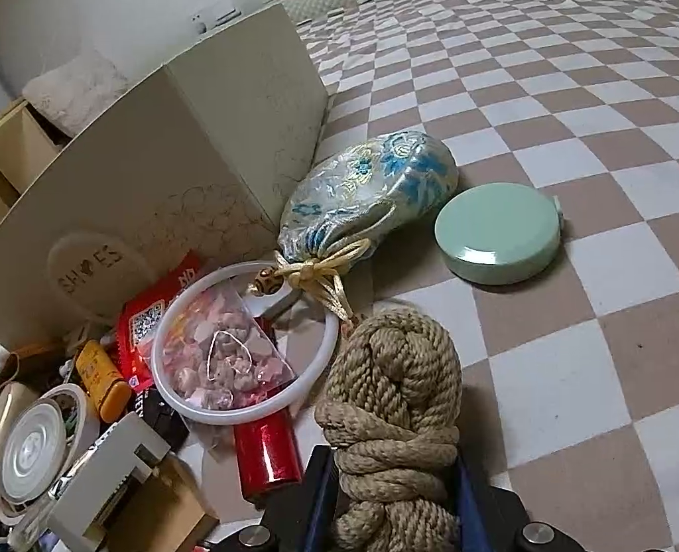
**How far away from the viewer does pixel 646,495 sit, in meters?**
Approx. 0.07 m.

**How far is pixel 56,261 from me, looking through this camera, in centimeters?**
Approx. 21 cm.

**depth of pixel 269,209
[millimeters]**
Approx. 204 mm.

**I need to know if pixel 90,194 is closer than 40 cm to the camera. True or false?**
True.

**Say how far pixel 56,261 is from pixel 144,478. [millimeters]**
Approx. 159 mm.

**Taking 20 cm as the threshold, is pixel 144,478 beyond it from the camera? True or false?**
False.

